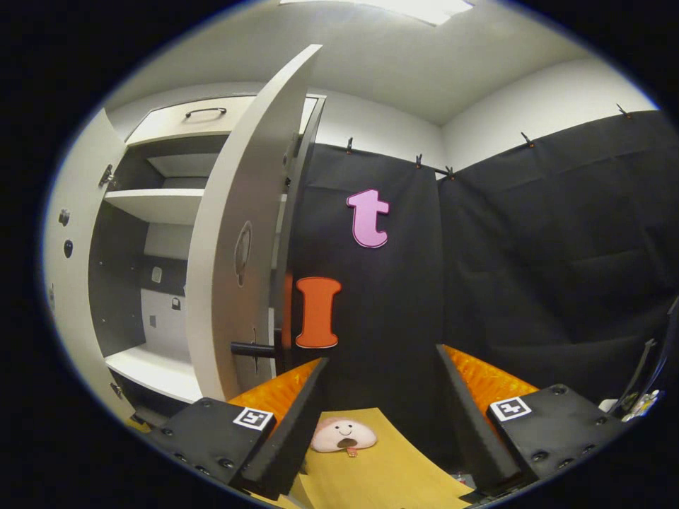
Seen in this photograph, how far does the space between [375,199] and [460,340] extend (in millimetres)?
816

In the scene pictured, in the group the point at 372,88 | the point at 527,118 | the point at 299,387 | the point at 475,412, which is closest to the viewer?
the point at 475,412

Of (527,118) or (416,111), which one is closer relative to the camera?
(527,118)

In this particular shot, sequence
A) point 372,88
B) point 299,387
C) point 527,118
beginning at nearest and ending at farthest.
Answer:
point 299,387 → point 527,118 → point 372,88

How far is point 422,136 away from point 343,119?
0.625m

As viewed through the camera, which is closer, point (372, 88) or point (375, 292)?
point (375, 292)

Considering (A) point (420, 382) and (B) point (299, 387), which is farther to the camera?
(A) point (420, 382)

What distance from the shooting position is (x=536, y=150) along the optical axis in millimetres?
504

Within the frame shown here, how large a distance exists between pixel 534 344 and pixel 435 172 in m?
1.062

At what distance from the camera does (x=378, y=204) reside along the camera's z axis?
3.251 feet

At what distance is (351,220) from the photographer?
0.974 m

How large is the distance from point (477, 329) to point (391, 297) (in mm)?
406

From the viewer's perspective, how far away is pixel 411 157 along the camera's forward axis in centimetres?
138.5

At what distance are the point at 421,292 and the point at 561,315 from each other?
2.015 feet

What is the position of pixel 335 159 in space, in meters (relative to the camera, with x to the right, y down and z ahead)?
(-0.032, -0.514, 0.997)

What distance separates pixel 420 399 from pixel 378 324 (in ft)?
1.786

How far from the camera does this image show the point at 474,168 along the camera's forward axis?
2.765 ft

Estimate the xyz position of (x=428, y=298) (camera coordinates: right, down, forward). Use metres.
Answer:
(0.399, 0.228, 0.944)

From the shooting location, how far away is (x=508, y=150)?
63.5cm

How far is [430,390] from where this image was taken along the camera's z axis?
2.899 ft

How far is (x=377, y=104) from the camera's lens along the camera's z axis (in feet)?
4.611

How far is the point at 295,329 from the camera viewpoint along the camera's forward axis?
2.998ft

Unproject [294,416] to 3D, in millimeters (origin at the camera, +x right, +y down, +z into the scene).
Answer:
(-23, 78, 73)
